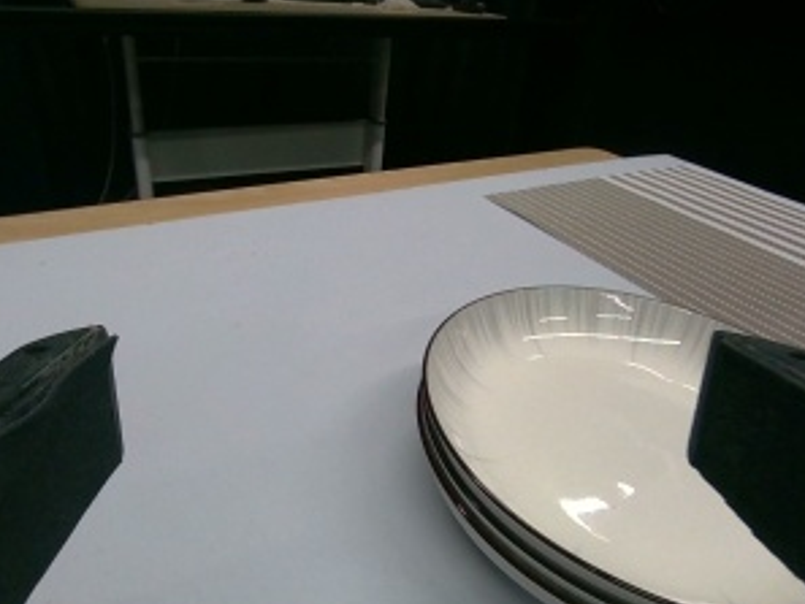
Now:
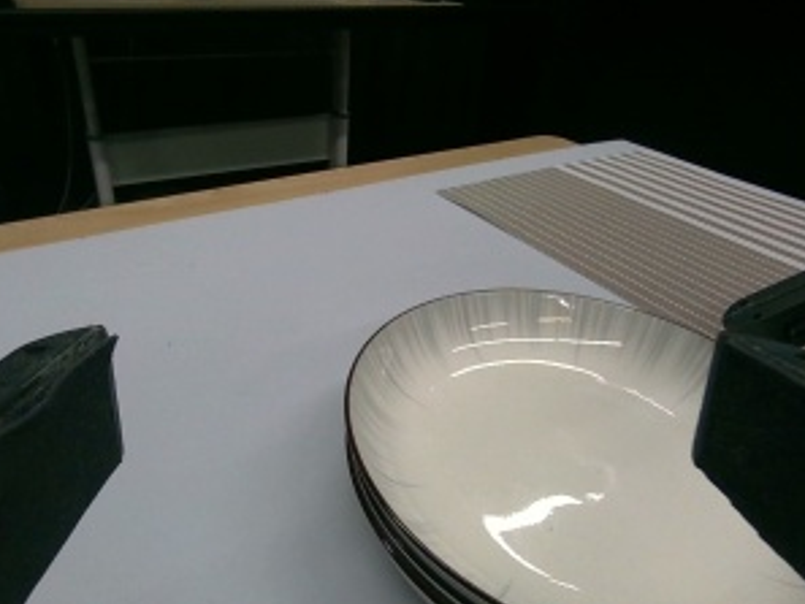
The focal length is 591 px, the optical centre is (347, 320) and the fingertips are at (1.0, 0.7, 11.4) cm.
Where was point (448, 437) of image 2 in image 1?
[514, 419]
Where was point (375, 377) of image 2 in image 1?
[446, 361]
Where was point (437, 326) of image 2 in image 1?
[501, 317]
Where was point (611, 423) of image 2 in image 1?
[668, 415]
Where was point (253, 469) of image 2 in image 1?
[323, 442]
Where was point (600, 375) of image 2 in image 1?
[657, 371]
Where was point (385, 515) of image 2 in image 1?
[467, 477]
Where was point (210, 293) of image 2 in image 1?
[272, 281]
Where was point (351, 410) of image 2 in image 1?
[428, 387]
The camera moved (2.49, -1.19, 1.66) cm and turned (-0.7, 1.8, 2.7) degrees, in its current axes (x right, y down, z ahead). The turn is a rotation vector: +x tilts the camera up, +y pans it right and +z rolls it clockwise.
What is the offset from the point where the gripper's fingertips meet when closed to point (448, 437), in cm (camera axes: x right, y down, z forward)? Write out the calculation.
Same point in image 1: (514, 419)
Lens distortion: small
Without the rotation = (514, 419) rotated by (0.7, -1.8, -2.7) degrees = (498, 403)
Disparity in x = 498 - 448 = 50 px
Pixels from centre = 498 - 347 = 151 px
Depth = (focal length * move right - pixels from centre * move ahead) / disparity = (591 * 2.49 - 151 * 1.66) / 50 = (1471.59 - 250.66) / 50 = 1220.93 / 50 = 24.4 cm
Right of the camera = (x - centre x) * depth / focal length = (448 - 347) * 24.4 / 591 = 4.2 cm
Down from the camera = (y - centre y) * depth / focal length = (437 - 320) * 24.4 / 591 = 4.8 cm
From the fingertips = (right, down, depth) - fingertips = (4.2, 4.8, 24.4) - (1.0, 0.7, 11.4) = (3.2, 4.1, 13.0) cm
Between the fingers? no
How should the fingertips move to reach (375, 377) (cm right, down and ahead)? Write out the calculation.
Same point in image 1: (446, 361)
Lens distortion: small
Without the rotation = (446, 361) rotated by (0.7, -1.8, -2.7) degrees = (429, 349)
Disparity in x = 429 - 375 = 54 px
Pixels from centre = 429 - 347 = 82 px
Depth = (focal length * move right - pixels from centre * move ahead) / disparity = (591 * 2.49 - 82 * 1.66) / 54 = (1471.59 - 136.12) / 54 = 1335.47 / 54 = 24.7 cm
Right of the camera = (x - centre x) * depth / focal length = (375 - 347) * 24.7 / 591 = 1.2 cm
Down from the camera = (y - centre y) * depth / focal length = (377 - 320) * 24.7 / 591 = 2.4 cm
From the fingertips = (right, down, depth) - fingertips = (1.2, 2.4, 24.7) - (1.0, 0.7, 11.4) = (0.2, 1.7, 13.3) cm
Between the fingers? no
